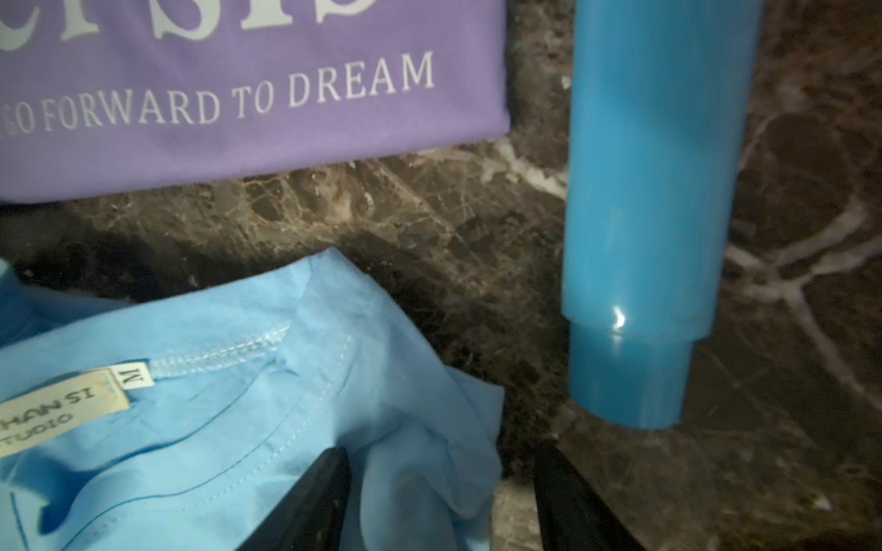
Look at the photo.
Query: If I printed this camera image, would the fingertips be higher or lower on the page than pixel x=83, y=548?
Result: higher
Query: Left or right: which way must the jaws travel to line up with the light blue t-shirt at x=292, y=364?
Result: left
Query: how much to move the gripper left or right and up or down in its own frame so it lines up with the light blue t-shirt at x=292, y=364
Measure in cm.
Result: left: 4.7 and up: 2.2
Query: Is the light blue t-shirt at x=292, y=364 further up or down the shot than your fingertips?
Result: up
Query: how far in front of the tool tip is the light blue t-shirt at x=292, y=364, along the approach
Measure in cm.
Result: 1.5
